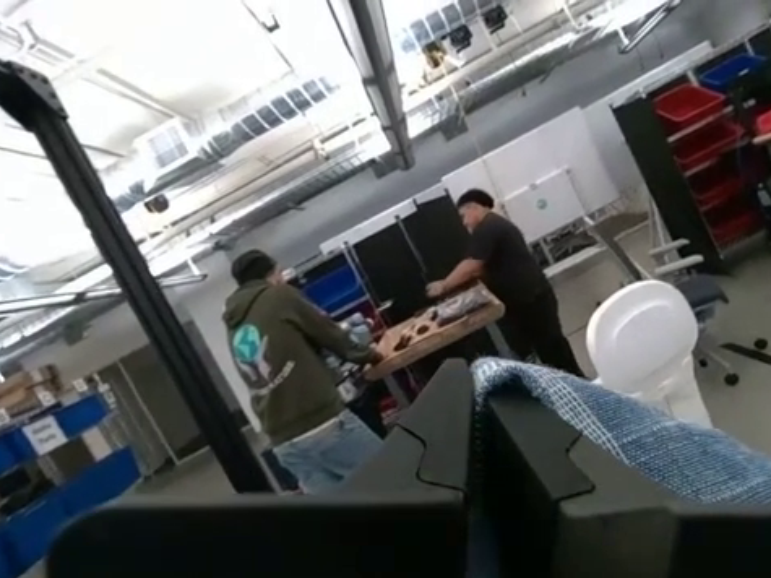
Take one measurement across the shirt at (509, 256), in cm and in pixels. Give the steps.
Actual size ≈ 28.7 cm
Endpoints: (483, 272), (528, 246)
Apparent size = √((528 - 483)² + (272 - 246)²) = 52 px
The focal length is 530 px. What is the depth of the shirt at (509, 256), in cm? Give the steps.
Depth = focal length × actual size / apparent size = 530 × 28.7 / 52 = 292.5 cm
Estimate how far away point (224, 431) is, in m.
0.683
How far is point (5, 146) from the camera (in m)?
3.116
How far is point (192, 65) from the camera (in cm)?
329.1
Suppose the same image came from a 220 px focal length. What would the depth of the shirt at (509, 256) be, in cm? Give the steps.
Depth = focal length × actual size / apparent size = 220 × 28.7 / 52 = 121.4 cm
